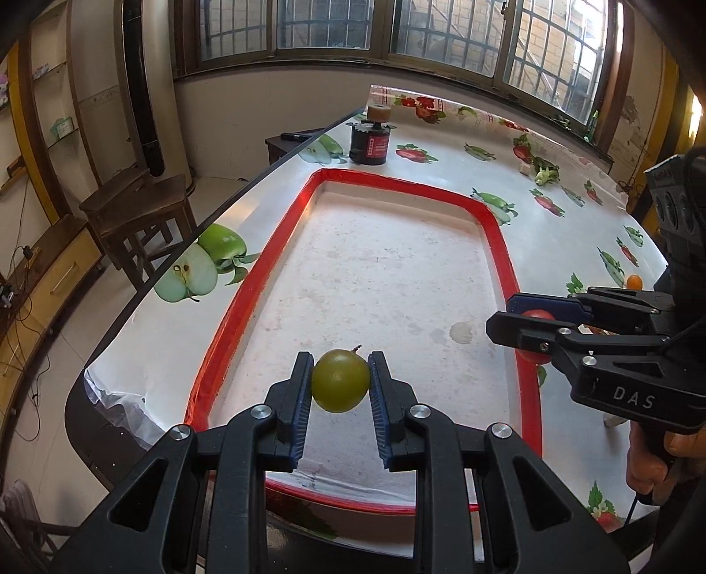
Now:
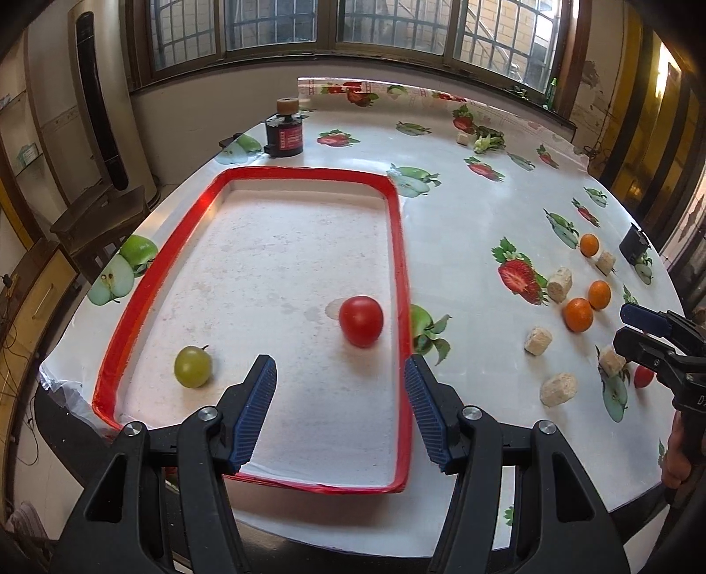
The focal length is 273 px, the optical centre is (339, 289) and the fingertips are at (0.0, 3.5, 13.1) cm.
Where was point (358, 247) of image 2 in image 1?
[466, 271]
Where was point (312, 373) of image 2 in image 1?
[445, 396]
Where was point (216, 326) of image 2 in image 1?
[339, 343]
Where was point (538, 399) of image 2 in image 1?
[602, 421]
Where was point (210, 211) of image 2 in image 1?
[307, 211]
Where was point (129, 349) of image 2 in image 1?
[226, 363]
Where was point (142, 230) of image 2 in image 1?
[225, 220]
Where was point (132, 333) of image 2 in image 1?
[231, 343]
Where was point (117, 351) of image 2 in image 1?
[214, 365]
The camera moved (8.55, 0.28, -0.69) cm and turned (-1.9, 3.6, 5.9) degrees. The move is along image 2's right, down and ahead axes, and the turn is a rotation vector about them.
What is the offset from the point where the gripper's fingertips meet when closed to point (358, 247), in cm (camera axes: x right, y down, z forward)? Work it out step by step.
Match in image 1: (466, 271)
Lens distortion: too large to triangulate
Estimated depth ≈ 25.5 cm
Right of the camera = (x - centre x) * depth / focal length = (358 - 339) * 25.5 / 273 = 1.8 cm
Down from the camera = (y - centre y) * depth / focal length = (247 - 289) * 25.5 / 273 = -3.9 cm
From the fingertips = (right, down, depth) - fingertips = (1.8, -3.9, 25.5) - (0.0, 3.5, 13.1) = (1.8, -7.4, 12.4) cm
Is that point where the fingertips would close? no
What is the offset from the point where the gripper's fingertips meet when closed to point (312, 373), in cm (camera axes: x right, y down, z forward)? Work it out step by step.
Match in image 1: (445, 396)
Lens distortion: too large to triangulate
Estimated depth ≈ 17.7 cm
Right of the camera ≈ -1.8 cm
Down from the camera ≈ 5.6 cm
From the fingertips = (right, down, depth) - fingertips = (-1.8, 5.6, 17.7) - (0.0, 3.5, 13.1) = (-1.8, 2.1, 4.6) cm
Is that point where the fingertips would close? no
